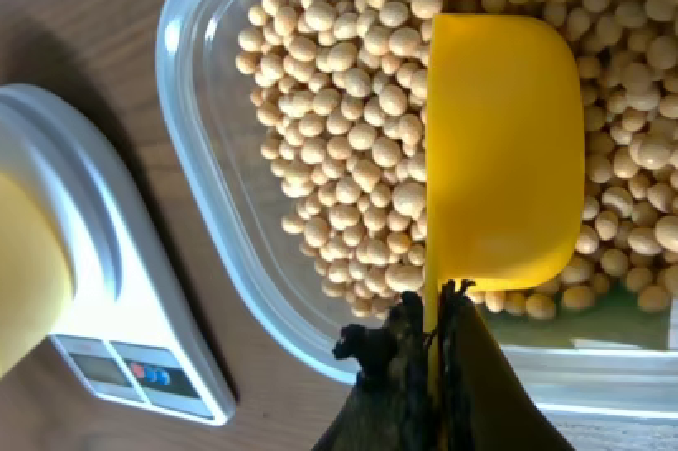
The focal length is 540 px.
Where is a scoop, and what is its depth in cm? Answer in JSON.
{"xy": [505, 121], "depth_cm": 10.2}
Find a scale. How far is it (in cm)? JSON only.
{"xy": [126, 336], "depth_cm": 31.4}
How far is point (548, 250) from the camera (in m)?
0.106
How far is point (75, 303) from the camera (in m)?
0.293
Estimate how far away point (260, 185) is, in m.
0.154
